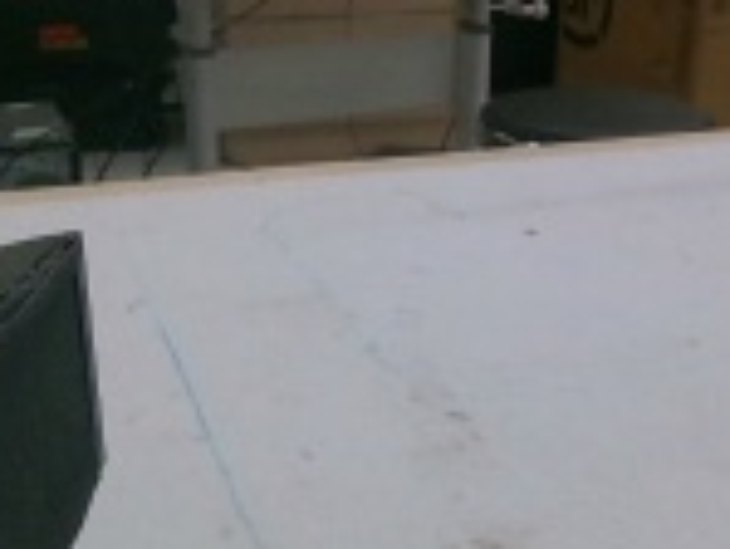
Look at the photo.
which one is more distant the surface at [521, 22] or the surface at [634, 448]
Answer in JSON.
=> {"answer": "surface at [521, 22]"}
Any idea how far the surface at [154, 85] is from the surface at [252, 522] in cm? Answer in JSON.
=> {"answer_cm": 192.9}
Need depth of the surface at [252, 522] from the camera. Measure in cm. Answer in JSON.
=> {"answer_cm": 24.1}
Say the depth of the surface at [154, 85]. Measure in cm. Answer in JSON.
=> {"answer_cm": 208.5}
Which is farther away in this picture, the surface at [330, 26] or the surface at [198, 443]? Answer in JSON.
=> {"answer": "surface at [330, 26]"}
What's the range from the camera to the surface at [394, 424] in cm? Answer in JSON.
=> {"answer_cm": 28.6}
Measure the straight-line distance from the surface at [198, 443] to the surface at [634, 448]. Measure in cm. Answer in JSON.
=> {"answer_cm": 11.2}
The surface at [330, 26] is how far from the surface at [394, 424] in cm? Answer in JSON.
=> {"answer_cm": 166.4}
